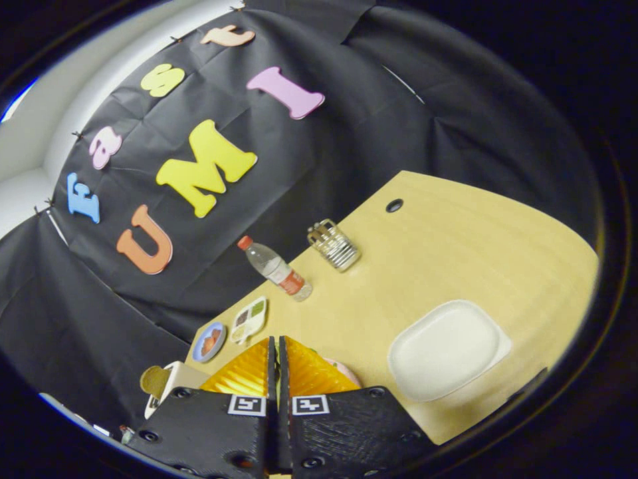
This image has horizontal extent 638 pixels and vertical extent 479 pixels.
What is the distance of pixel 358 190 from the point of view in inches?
33.47

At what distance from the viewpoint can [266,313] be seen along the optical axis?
1.955ft

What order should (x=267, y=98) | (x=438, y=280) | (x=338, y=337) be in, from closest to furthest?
1. (x=438, y=280)
2. (x=338, y=337)
3. (x=267, y=98)

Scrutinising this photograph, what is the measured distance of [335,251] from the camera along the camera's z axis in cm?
50.5

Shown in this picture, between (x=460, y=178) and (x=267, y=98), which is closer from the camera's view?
(x=267, y=98)

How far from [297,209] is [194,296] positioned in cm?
69.0

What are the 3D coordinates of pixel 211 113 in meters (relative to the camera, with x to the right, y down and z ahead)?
(-0.400, -0.588, 0.628)

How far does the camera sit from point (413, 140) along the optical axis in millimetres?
752

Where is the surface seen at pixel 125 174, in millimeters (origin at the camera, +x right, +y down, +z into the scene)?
(-856, -354, 619)

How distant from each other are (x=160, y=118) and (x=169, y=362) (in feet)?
4.607

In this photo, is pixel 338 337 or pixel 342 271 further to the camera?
pixel 342 271

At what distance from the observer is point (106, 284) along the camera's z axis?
0.680 m

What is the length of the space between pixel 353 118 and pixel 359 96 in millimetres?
125

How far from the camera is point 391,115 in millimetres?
700

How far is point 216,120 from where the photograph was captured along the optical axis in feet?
2.122

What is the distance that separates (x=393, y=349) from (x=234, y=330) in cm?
54.2

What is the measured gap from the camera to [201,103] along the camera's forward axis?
1.951ft
